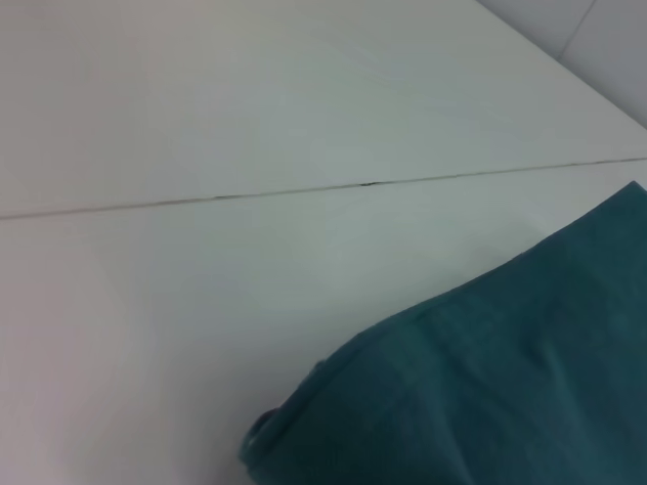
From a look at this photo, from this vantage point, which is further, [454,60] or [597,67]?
[597,67]

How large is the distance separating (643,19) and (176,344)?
2.235 ft

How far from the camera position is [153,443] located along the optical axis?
219mm

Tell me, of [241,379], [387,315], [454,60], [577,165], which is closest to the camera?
[241,379]

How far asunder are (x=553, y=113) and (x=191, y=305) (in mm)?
493

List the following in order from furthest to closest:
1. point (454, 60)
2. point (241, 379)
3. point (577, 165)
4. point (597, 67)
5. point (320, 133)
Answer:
point (597, 67)
point (454, 60)
point (577, 165)
point (320, 133)
point (241, 379)

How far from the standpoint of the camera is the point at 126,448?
21.5 centimetres

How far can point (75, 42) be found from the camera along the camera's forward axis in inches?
15.96

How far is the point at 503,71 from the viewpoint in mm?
681

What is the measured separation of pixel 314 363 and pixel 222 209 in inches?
4.10

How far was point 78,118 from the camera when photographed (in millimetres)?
346

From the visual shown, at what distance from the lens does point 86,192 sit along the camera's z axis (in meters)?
0.304

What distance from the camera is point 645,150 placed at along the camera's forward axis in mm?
653

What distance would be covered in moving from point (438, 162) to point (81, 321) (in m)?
0.296

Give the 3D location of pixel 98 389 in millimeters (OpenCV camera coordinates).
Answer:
(-82, 54, 228)

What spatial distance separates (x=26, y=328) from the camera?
0.236 meters

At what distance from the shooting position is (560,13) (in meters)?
0.784

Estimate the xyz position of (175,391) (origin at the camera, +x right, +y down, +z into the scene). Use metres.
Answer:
(-0.056, 0.057, 0.238)

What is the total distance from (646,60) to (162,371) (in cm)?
68.2

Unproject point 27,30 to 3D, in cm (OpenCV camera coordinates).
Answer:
(-18.6, -13.4, 39.6)

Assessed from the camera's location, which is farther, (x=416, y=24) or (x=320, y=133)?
(x=416, y=24)

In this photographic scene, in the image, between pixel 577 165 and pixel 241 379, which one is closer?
pixel 241 379
